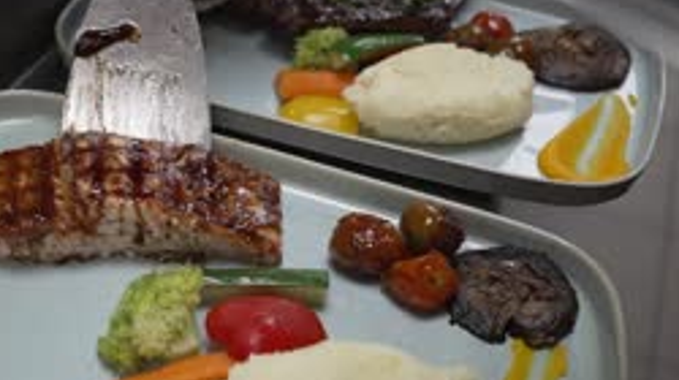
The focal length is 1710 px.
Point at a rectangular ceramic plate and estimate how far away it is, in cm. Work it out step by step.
Position in the image: (435, 164)
Opposite edges: (61, 50), (653, 137)
Size in pixels = √((653 − 61)² + (137 − 50)²) = 598 px
Real size ≈ 28.1 cm
Depth = focal length × real size ÷ size in pixels = 1710 × 28.1 ÷ 598 = 80.4 cm
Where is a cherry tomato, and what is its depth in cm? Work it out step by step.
Position in the image: (262, 327)
Opposite edges: (205, 327), (324, 329)
Size in pixels = √((324 − 205)² + (329 − 327)²) = 119 px
Real size ≈ 4.7 cm
Depth = focal length × real size ÷ size in pixels = 1710 × 4.7 ÷ 119 = 67.5 cm
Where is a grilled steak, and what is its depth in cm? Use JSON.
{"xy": [118, 204], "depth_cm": 70.0}
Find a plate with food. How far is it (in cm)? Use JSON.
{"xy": [416, 66], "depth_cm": 78.7}
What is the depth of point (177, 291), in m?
0.670
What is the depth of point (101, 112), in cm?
74.6
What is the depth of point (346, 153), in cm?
77.1
